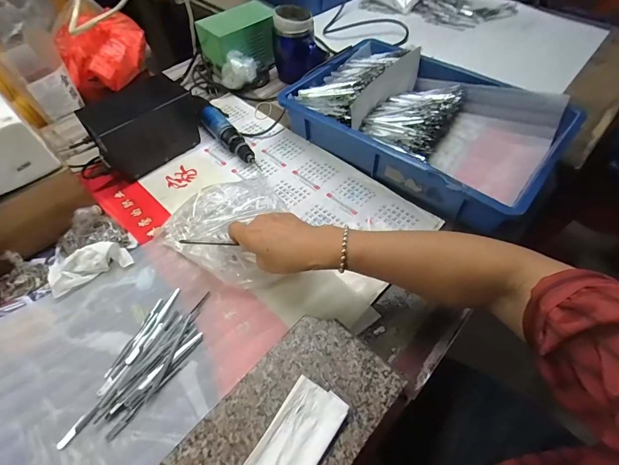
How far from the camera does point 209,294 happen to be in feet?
1.457

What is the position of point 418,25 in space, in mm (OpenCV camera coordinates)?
(331, -626, 991)

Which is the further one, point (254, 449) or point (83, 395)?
point (83, 395)

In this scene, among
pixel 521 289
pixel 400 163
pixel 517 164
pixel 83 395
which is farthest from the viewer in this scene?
pixel 517 164

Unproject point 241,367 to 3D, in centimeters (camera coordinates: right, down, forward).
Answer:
(-8.0, 15.9, 38.8)

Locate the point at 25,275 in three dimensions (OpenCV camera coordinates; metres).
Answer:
(-0.391, 0.059, 0.450)

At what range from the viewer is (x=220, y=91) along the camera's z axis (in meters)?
0.738

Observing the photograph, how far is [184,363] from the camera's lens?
0.391 metres

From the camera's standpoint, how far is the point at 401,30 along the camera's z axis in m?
0.871

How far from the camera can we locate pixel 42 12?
786 millimetres

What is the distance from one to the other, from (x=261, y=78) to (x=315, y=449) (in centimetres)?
70.9

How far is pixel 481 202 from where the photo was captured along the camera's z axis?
43.0 centimetres

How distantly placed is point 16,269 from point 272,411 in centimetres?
40.7

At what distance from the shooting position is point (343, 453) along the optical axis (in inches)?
12.06

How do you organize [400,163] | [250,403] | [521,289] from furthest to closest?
1. [400,163]
2. [250,403]
3. [521,289]

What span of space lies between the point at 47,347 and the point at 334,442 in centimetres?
36.6

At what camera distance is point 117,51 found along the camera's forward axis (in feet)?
2.269

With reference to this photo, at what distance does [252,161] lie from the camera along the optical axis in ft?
1.912

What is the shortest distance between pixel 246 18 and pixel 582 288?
0.758 meters

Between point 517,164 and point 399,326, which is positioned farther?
point 517,164

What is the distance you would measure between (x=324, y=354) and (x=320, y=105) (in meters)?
0.422

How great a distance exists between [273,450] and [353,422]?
80 mm

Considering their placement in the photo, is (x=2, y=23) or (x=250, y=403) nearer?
(x=250, y=403)
